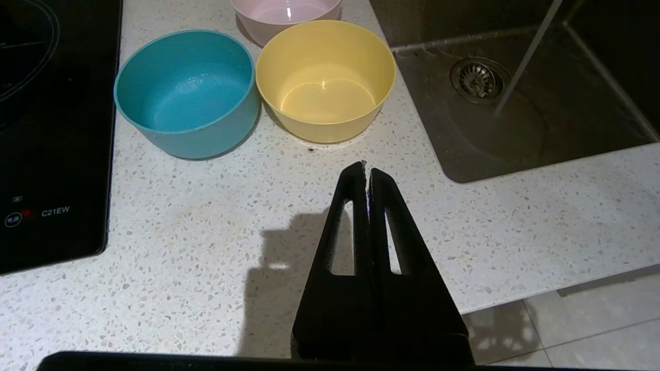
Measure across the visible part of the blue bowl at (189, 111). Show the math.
Real size ≈ 11.7 cm
Edges: (175, 32), (198, 159)
Size in the image = √((198 − 175)² + (159 − 32)²) = 129 px
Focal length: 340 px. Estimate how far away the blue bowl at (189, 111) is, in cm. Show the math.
Depth = focal length × real size ÷ size in the image = 340 × 11.7 ÷ 129 = 30.8 cm
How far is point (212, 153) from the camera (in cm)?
29.2
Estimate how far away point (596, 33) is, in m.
0.37
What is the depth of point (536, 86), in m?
0.35
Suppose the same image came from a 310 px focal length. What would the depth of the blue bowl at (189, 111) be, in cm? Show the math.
Depth = focal length × real size ÷ size in the image = 310 × 11.7 ÷ 129 = 28.1 cm
